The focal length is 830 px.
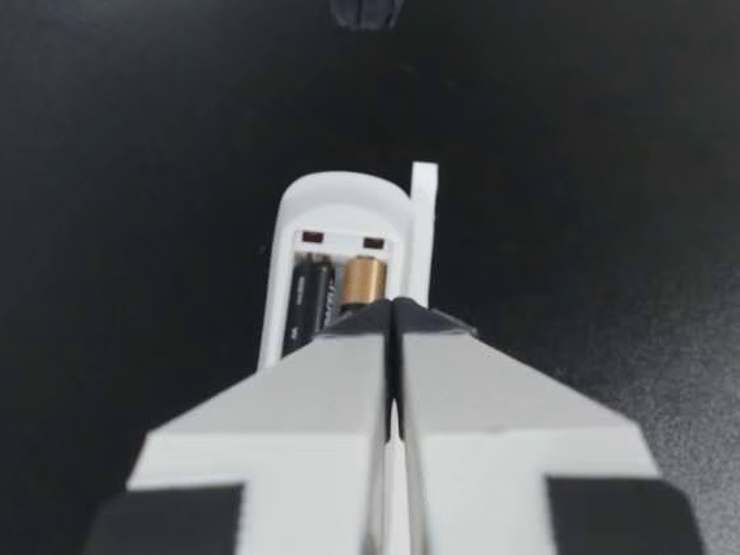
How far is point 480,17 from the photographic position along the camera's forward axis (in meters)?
0.330

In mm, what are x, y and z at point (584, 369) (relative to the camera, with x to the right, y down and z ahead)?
(74, 32, 284)

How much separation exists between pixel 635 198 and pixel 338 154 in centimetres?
11.2

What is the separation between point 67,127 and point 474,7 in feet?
0.538

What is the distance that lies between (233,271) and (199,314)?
0.019 m

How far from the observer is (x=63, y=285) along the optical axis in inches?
11.47

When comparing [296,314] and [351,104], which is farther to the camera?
[351,104]

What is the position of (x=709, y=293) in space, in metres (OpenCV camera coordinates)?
(0.122, 0.006, 0.294)

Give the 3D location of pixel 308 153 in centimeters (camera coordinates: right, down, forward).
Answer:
(-2.3, -4.6, 31.0)

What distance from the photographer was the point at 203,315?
289 mm

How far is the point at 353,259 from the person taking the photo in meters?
0.276

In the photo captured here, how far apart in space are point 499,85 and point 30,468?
215 millimetres

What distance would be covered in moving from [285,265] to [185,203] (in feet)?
0.178

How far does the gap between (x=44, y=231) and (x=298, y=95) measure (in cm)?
10.4

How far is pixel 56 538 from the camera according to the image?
0.264 metres

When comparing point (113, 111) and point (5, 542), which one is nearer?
point (5, 542)

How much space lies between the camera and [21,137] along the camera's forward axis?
31.0 centimetres

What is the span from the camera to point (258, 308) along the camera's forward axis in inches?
11.41

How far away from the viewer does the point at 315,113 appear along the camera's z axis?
31.5 cm

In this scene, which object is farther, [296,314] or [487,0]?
[487,0]

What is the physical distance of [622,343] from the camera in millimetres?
287
